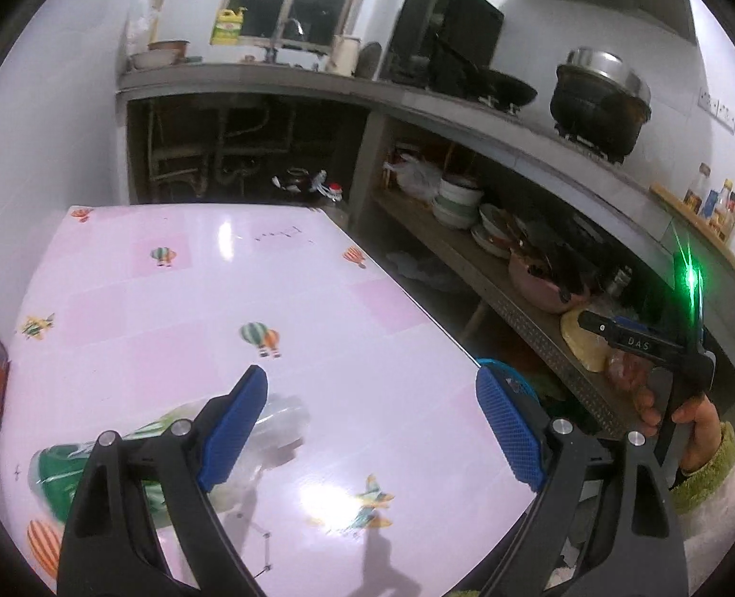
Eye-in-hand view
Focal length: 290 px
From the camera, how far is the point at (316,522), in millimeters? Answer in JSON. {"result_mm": 167}
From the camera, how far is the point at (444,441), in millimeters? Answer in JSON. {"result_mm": 247}
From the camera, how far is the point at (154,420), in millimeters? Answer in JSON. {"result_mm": 186}
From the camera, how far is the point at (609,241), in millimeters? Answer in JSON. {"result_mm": 684}
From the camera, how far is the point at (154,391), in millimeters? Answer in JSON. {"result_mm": 205}
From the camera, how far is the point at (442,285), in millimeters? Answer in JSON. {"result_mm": 1254}
